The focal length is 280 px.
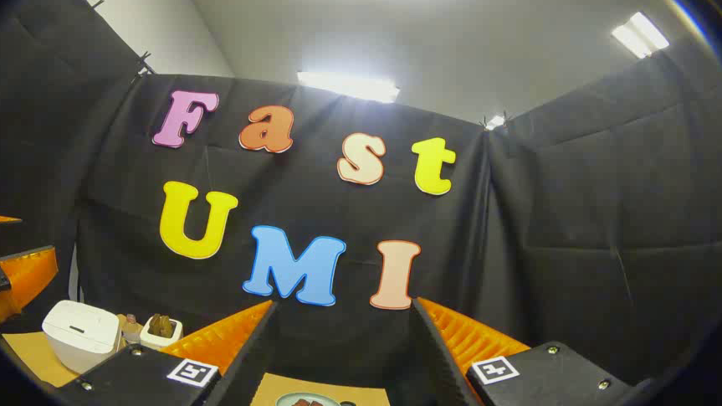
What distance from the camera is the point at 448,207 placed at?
107.5 centimetres

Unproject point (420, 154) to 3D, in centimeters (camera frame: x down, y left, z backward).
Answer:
(-23.5, -25.9, -112.7)

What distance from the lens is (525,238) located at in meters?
0.76

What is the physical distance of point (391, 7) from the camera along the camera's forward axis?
176.3cm

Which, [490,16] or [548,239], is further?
[490,16]

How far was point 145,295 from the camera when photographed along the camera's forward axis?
793mm

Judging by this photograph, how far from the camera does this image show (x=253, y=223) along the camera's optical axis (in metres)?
0.94

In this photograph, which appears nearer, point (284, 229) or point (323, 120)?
point (284, 229)

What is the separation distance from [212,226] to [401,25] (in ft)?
8.06

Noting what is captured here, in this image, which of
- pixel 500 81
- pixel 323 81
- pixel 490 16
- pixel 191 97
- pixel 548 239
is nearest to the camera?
pixel 548 239

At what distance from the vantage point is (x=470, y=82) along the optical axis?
2680 millimetres

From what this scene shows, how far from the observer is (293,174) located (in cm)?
100.8

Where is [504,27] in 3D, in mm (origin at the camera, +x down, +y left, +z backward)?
(-1773, -1351, -1674)

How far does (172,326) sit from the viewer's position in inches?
26.54

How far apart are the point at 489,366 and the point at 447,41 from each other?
2.85m

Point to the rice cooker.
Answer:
[79, 335]

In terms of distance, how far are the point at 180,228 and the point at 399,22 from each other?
251.9cm

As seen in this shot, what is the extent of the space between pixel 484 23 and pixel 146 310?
3.25 meters
